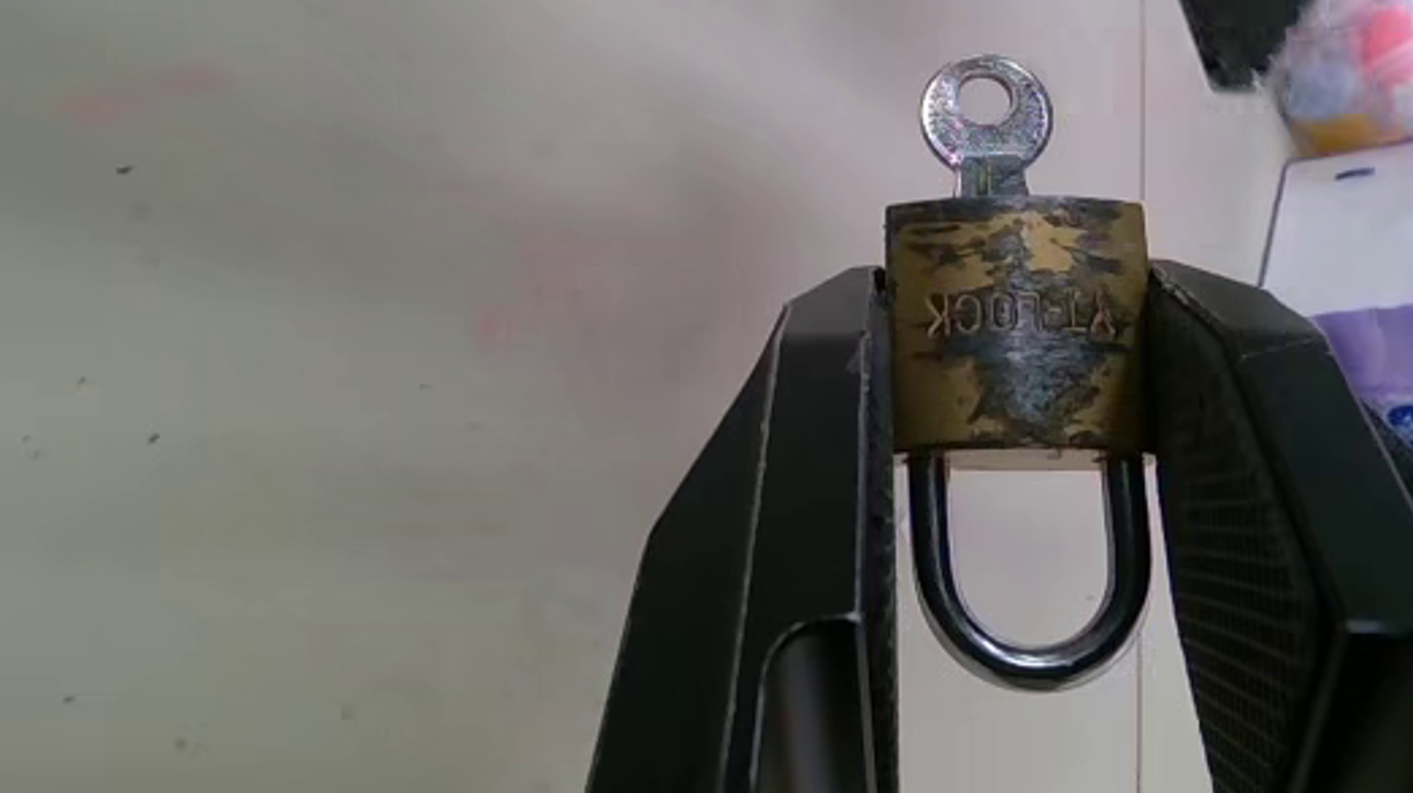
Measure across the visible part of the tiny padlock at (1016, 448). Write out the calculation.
True size: about 5.7 cm
Edges: (1016, 66), (1016, 686)
Size in pixels = 686 - 66 = 620 px
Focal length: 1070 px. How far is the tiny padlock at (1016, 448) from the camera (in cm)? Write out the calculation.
Depth = focal length * true size / size in pixels = 1070 * 5.7 / 620 = 9.8 cm
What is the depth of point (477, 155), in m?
0.138
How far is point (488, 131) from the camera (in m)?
0.140
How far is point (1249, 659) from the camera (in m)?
0.066
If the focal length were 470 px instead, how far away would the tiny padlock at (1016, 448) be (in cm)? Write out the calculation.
Depth = focal length * true size / size in pixels = 470 * 5.7 / 620 = 4.3 cm
